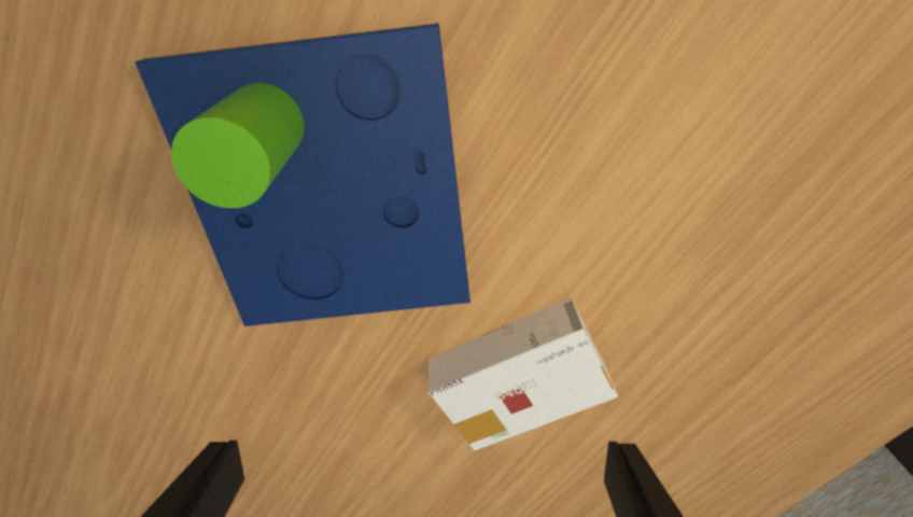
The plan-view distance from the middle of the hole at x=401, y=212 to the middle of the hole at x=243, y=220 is 9.4 cm.
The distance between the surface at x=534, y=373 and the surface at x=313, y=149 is 20.0 cm.
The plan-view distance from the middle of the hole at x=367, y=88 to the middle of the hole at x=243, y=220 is 11.1 cm.
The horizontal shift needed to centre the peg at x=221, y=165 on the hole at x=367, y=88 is 5.9 cm.
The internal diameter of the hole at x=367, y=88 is 3.4 cm.
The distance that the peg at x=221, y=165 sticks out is 6.5 cm.
